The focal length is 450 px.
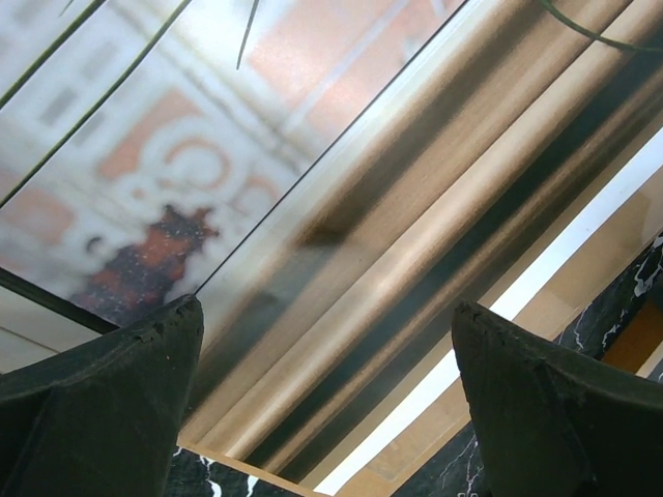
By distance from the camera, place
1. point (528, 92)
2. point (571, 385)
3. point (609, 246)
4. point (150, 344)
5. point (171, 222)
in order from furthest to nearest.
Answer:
point (609, 246) → point (528, 92) → point (171, 222) → point (150, 344) → point (571, 385)

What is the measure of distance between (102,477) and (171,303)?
0.057 m

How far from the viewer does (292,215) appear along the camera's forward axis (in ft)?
0.496

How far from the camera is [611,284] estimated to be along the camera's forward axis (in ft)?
0.823

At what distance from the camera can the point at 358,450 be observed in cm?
21.5

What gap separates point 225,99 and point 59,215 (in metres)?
0.056

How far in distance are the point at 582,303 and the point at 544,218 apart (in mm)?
70

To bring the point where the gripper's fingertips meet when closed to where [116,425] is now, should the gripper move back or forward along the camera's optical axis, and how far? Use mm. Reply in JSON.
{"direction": "back", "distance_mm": 58}

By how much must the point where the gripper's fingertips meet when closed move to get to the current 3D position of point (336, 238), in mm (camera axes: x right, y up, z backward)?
(4, 23, -12)

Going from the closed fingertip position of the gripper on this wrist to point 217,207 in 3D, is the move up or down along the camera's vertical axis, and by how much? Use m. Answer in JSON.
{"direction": "up", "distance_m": 0.032}

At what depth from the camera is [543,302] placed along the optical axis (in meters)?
0.224

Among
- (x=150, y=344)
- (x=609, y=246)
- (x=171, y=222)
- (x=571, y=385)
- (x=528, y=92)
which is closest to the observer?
(x=571, y=385)

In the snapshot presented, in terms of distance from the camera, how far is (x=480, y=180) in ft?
0.577

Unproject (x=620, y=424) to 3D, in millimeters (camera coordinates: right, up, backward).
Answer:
(41, -25, -62)

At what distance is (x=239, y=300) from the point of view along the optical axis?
0.156m

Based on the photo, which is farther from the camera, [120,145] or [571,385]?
[120,145]

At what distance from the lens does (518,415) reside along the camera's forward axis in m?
0.096

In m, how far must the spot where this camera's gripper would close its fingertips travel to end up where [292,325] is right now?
0.026

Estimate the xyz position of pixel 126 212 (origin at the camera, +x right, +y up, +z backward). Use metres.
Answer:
(-0.060, 0.010, -0.130)

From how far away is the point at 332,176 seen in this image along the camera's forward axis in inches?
5.93

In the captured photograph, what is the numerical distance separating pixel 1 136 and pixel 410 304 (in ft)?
0.489

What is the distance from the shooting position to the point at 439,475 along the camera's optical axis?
0.864 feet

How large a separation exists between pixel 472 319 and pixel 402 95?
76mm

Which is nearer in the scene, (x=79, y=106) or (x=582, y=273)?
(x=79, y=106)

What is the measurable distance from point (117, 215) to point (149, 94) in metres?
0.036

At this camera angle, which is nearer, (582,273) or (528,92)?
(528,92)

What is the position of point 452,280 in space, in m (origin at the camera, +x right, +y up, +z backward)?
(0.052, -0.014, -0.192)
